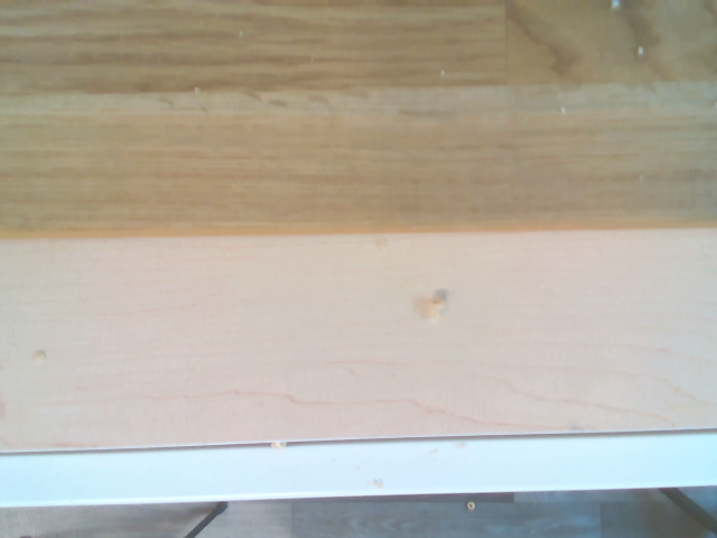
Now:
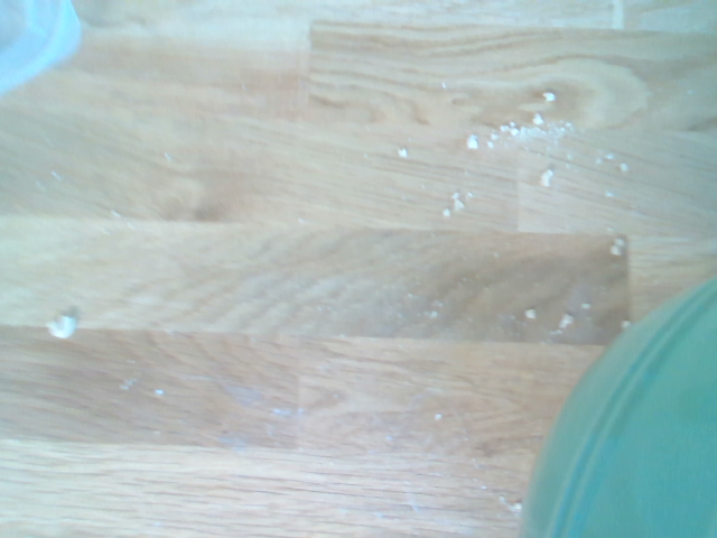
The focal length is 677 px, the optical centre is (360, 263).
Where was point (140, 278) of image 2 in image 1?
out of view
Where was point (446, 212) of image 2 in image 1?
out of view
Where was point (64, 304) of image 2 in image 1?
out of view
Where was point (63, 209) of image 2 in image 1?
out of view
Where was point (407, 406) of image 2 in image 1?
out of view
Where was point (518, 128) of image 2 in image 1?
out of view
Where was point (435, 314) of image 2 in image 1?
out of view
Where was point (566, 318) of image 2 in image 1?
out of view
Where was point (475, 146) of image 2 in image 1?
out of view
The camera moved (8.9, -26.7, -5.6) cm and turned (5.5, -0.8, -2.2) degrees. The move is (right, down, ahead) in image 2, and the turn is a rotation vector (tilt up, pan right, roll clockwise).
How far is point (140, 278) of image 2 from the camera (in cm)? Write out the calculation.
Match in image 1: out of view, so can't triangulate
Depth by eye ≈ 30.3 cm
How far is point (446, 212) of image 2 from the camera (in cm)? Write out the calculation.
Match in image 1: out of view, so can't triangulate
Depth by eye ≈ 30.3 cm
